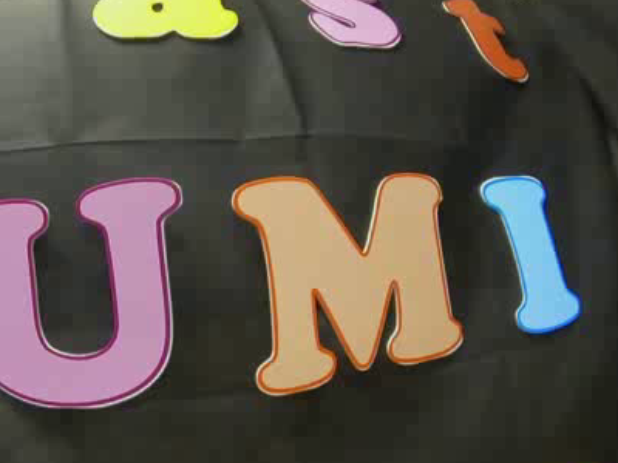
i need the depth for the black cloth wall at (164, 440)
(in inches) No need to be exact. 23 inches.
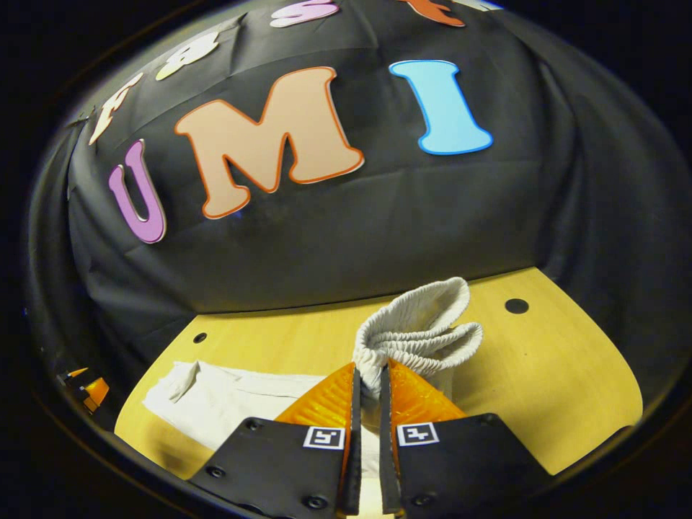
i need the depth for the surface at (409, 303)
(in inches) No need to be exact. 7 inches.
